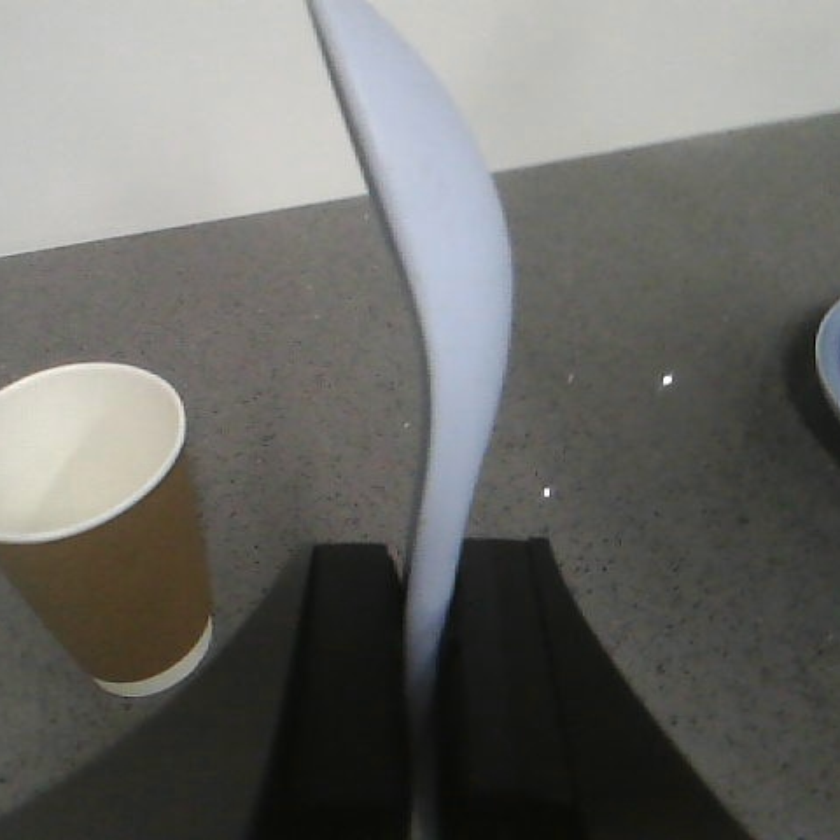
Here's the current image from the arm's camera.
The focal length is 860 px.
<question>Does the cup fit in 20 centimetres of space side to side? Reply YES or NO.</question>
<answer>YES</answer>
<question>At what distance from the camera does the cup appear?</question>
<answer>36.7 centimetres</answer>
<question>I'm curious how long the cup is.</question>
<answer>13.5 centimetres</answer>
